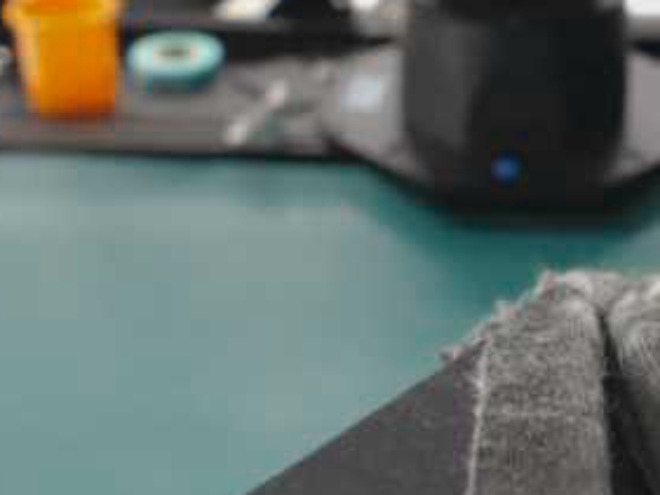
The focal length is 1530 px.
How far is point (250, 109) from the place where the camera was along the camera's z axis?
0.888 metres

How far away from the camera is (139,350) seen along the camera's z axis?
2.217ft

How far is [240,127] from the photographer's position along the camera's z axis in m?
0.849

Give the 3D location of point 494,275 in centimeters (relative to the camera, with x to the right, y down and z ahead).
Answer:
(7.8, 1.3, 72.4)

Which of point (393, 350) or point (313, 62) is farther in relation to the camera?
point (313, 62)

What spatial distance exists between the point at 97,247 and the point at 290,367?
0.462 ft

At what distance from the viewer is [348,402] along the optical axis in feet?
2.096

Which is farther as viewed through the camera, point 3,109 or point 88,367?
point 3,109

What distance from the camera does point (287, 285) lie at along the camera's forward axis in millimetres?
720

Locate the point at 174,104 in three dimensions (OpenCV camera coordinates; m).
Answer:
(-0.089, -0.082, 0.893)

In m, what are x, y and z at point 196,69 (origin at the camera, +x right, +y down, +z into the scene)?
(-0.078, -0.105, 0.909)

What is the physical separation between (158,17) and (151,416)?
1.336 ft

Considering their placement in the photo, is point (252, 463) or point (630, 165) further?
point (630, 165)

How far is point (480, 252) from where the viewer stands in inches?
29.31

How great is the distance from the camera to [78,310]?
0.705 metres

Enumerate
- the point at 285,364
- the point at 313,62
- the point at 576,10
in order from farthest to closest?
1. the point at 313,62
2. the point at 576,10
3. the point at 285,364

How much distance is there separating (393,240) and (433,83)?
8.8cm

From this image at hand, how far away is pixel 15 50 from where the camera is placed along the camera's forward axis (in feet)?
3.162

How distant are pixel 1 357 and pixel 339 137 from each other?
9.13 inches

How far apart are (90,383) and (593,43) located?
30.0 cm

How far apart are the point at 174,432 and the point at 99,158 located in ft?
0.829

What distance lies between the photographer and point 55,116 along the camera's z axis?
0.879m

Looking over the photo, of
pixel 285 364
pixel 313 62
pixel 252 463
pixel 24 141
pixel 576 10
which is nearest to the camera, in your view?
pixel 252 463
